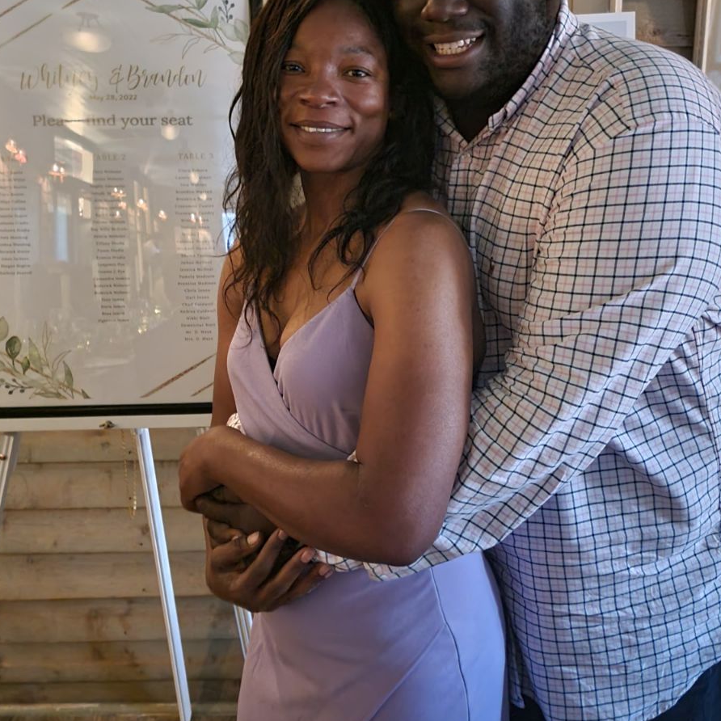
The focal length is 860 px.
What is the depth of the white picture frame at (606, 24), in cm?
183.0
